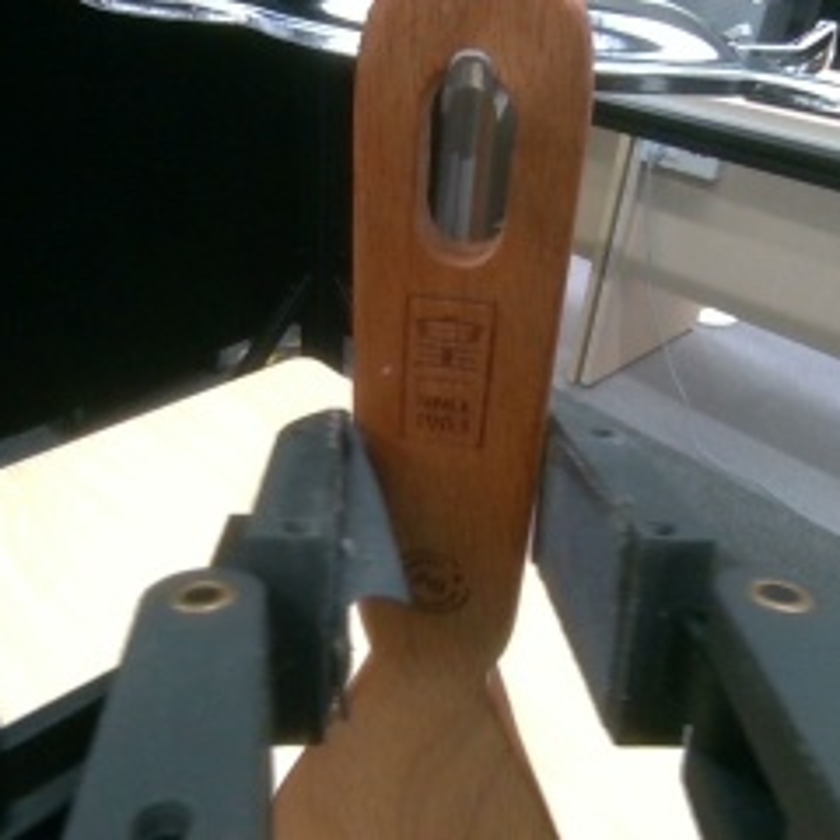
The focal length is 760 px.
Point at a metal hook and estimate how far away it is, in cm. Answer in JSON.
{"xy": [470, 148], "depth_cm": 8.4}
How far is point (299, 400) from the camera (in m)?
0.714
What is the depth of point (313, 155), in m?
1.246
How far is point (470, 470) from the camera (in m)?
0.096
